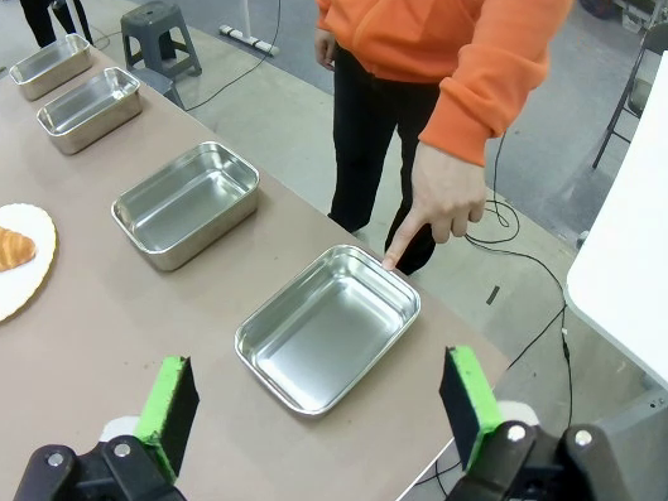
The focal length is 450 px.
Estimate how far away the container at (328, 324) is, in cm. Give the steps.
Actual span ≈ 13.2 cm
Edge pixels: (287, 285), (370, 368)
Span in the image = √((370 − 287)² + (368 − 285)²) = 117 px
Distance from the camera = focal length × actual span ÷ span in the image = 450 × 13.2 ÷ 117 = 50.8 cm
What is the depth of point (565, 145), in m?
1.989
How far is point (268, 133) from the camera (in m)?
2.090
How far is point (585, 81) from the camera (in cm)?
234.9
